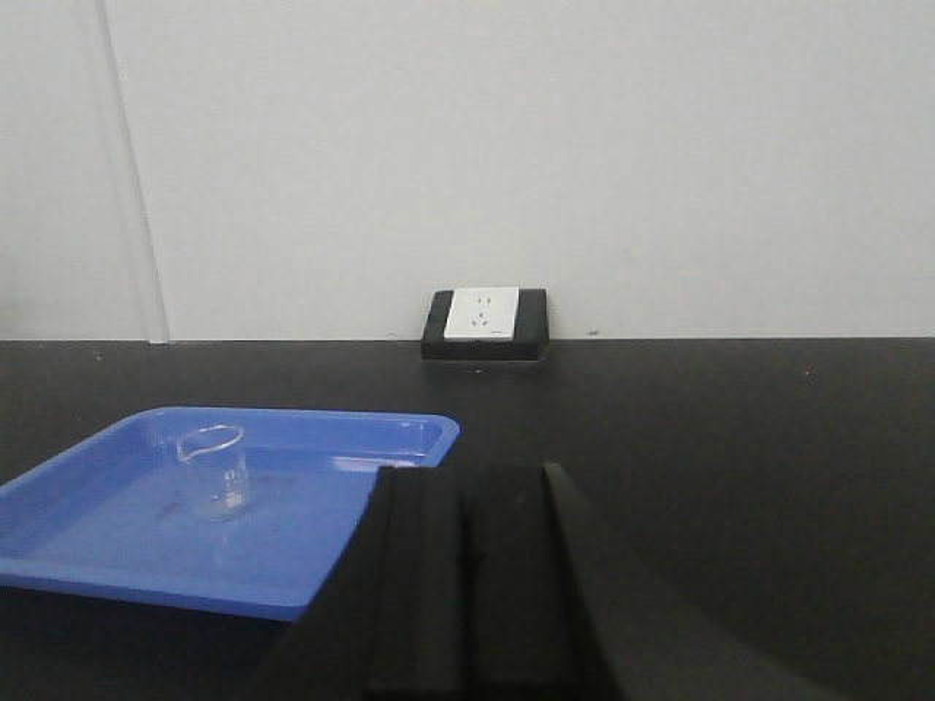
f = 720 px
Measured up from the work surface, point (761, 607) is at 0.0 cm.
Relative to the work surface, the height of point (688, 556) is 0.0 cm.
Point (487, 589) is 21.5 cm above the work surface.
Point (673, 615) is 21.6 cm above the work surface.
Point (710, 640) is 21.7 cm above the work surface.
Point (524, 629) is 21.4 cm above the work surface.
